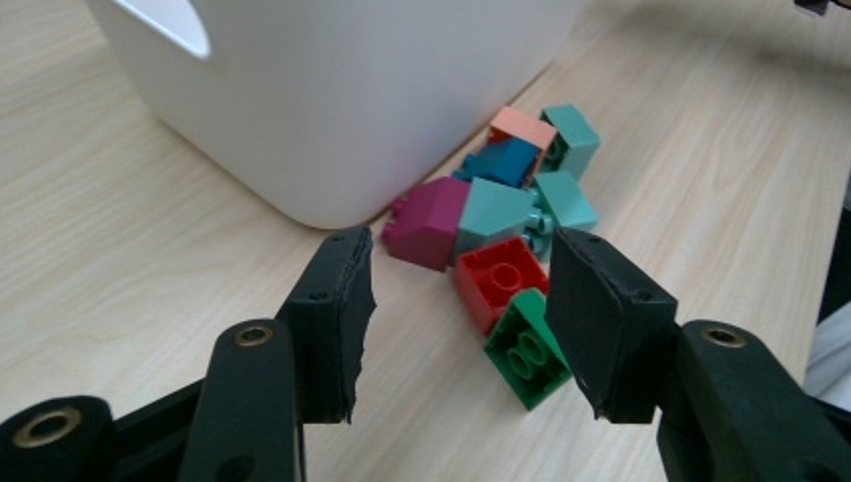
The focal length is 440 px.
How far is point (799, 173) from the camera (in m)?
0.275
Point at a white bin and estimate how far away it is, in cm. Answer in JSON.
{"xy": [330, 93], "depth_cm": 14.1}
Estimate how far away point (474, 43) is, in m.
0.188
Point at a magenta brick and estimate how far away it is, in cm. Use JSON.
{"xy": [420, 227], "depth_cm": 18.7}
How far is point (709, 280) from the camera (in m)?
0.221
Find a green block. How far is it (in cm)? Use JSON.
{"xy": [520, 346], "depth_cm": 16.4}
